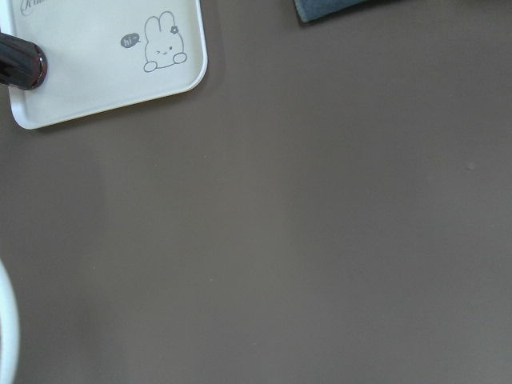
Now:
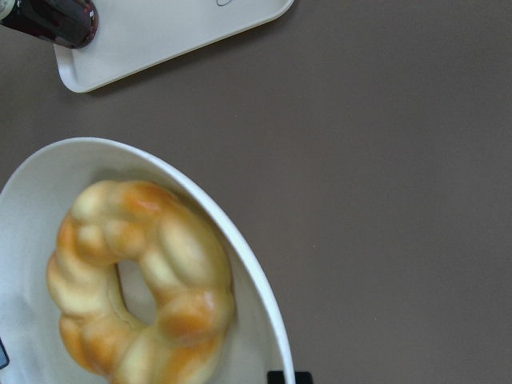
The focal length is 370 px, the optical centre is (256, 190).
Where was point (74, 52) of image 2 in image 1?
[26, 92]
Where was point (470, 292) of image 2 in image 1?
[320, 328]
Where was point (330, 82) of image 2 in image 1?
[227, 148]
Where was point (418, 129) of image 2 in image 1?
[289, 195]
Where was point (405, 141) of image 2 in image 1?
[279, 203]
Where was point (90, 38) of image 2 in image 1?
[39, 82]
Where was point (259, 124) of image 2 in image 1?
[172, 174]
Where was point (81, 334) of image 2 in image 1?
out of view
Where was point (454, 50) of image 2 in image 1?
[318, 136]
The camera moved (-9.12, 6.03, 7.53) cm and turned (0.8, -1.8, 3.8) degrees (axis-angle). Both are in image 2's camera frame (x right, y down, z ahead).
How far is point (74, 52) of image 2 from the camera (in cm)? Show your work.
Match in image 1: (26, 92)
Lens distortion: small
With the camera's turn undone = (26, 92) rotated by (-0.8, 1.8, -3.8) degrees = (37, 114)
Shift in y = 114 - 52 = 62 px
Pixels from centre = 114 - 190 = -76 px
Depth = (focal length * move down - pixels from centre * move ahead) / shift = (370 * 6.03 - (-76) * 7.53) / 62 = (2231.1 - (-572.28)) / 62 = 2803.38 / 62 = 45.2 cm
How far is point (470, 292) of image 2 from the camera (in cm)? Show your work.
Match in image 1: (320, 328)
Lens distortion: small
With the camera's turn undone = (320, 328) rotated by (-0.8, 1.8, -3.8) degrees = (342, 330)
Shift in x = 342 - 470 = -128 px
Pixels from centre = 342 - 256 = 86 px
Depth = (focal length * move right - pixels from centre * move ahead) / shift = (370 * (-9.12) - 86 * 7.53) / (-128) = (-3374.4 - 647.58) / (-128) = -4021.98 / (-128) = 31.4 cm
